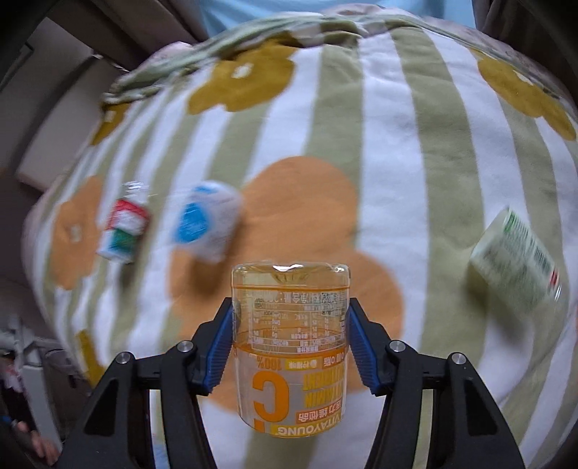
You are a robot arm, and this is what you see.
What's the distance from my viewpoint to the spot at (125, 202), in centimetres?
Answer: about 26.4 cm
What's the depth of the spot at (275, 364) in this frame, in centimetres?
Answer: about 8.5 cm
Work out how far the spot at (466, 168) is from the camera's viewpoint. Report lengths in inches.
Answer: about 7.1 in
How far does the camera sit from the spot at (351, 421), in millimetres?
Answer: about 151 mm
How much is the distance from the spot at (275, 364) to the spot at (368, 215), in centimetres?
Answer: about 16.9 cm
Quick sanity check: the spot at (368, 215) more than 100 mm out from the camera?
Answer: yes
